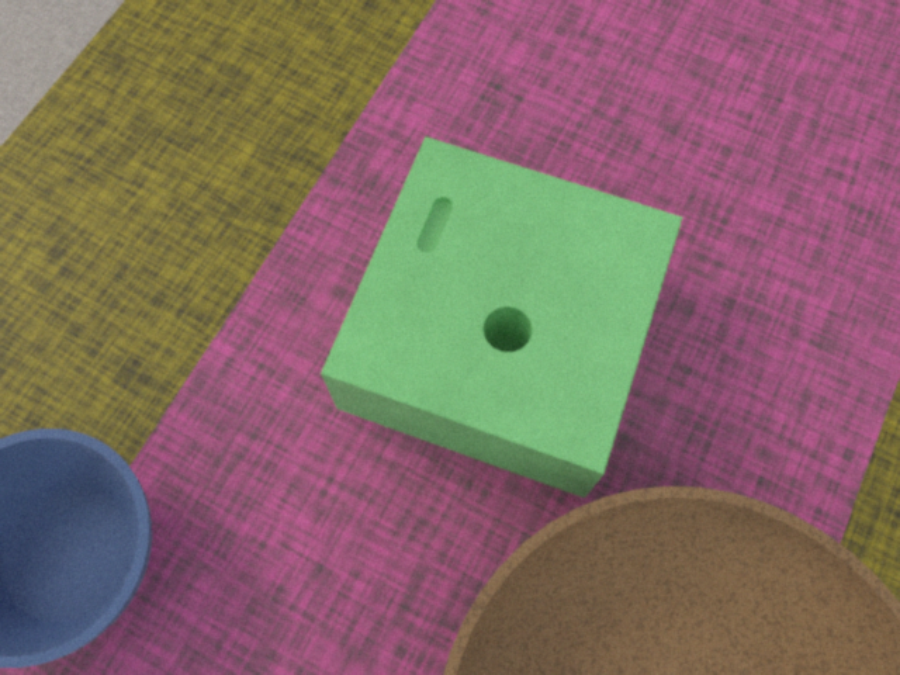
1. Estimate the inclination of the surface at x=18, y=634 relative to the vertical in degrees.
about 26°
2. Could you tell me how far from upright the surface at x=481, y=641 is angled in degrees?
about 32°
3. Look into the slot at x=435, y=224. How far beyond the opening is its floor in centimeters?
about 0.3 centimeters
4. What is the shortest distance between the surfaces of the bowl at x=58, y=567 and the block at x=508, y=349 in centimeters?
about 7.4 centimeters
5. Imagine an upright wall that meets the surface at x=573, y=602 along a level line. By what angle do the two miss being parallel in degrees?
about 54°
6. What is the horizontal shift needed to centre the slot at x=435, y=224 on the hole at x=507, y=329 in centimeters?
about 5.1 centimeters
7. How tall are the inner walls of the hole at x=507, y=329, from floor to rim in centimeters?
about 3.0 centimeters
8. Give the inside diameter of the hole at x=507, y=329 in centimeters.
about 1.8 centimeters
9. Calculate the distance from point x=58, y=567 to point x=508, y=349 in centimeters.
about 19.1 centimeters
